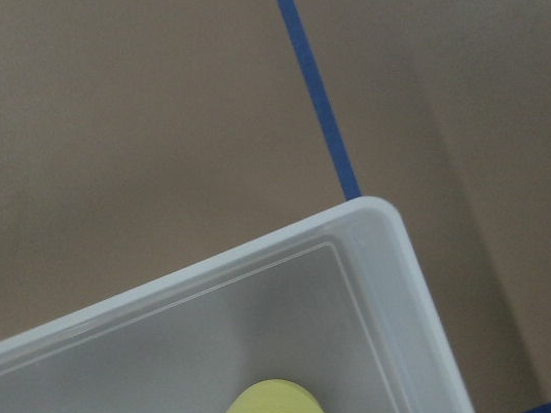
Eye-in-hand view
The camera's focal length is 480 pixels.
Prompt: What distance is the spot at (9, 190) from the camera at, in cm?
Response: 30.6 cm

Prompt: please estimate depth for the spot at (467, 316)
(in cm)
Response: 30.9 cm

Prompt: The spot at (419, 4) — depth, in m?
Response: 0.325 m

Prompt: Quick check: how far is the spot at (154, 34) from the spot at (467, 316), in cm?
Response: 27.5 cm

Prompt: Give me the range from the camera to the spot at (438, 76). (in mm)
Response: 322 mm

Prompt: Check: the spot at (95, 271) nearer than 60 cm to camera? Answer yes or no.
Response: yes

